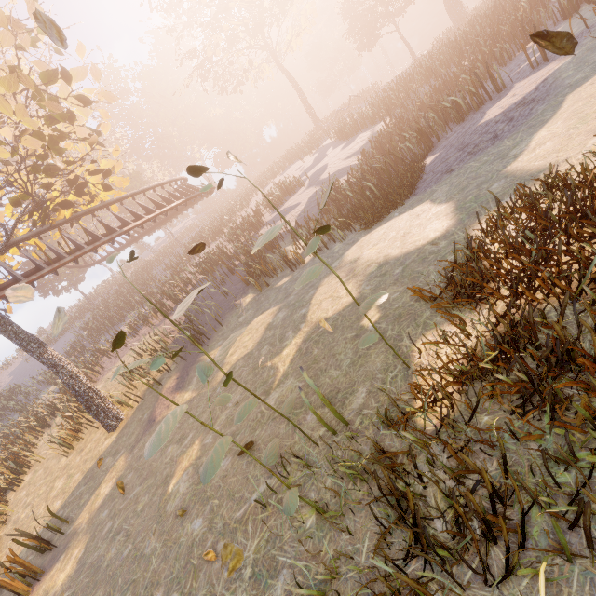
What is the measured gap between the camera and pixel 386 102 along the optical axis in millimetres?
22672

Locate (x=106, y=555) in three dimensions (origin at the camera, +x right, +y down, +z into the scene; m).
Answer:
(-3.65, 4.91, 5.69)

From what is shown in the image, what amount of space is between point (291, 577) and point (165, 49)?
3823 inches

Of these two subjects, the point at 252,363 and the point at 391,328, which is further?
the point at 252,363

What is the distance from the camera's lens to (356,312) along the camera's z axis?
579cm

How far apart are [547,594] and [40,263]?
657 inches

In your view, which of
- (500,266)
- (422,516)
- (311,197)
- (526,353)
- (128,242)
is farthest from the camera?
(128,242)

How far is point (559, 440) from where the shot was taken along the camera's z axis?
2135 millimetres

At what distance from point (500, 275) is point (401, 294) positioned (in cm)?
167

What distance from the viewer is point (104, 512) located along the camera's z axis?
7492 mm

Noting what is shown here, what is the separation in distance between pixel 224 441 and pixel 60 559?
28.7ft

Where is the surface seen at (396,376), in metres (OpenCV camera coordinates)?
(1.23, 0.98, 3.72)

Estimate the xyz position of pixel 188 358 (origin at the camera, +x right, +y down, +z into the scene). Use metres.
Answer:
(-4.62, 2.54, 12.59)

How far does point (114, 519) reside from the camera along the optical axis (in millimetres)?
6734

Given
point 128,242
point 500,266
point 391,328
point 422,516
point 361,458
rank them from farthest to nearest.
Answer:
point 128,242 > point 391,328 > point 500,266 > point 361,458 > point 422,516

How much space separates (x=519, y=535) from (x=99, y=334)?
115 ft

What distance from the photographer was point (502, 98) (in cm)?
1017

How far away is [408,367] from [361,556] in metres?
1.91

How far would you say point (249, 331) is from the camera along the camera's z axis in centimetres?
1045

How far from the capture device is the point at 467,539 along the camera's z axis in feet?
6.12

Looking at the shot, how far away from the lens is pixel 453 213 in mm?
6039

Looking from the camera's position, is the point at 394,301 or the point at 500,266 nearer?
the point at 500,266

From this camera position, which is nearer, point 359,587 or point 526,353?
point 359,587
